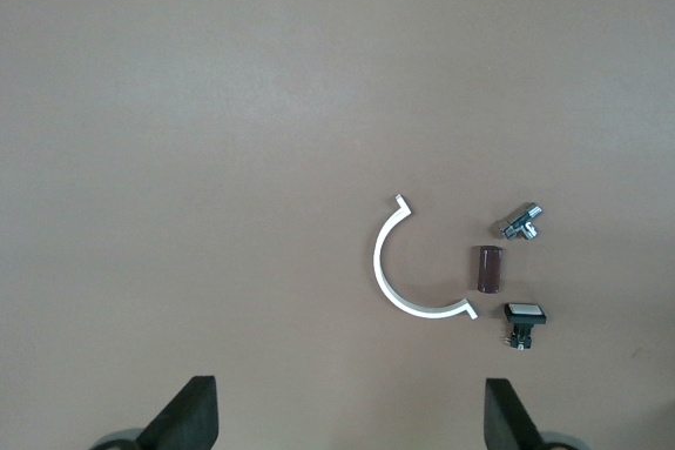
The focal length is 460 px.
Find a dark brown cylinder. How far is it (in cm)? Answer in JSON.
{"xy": [488, 276], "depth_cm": 61.8}
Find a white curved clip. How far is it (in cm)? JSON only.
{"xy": [463, 306], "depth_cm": 63.0}
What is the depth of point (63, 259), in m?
0.661
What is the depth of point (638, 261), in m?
0.631
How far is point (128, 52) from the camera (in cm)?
60.8
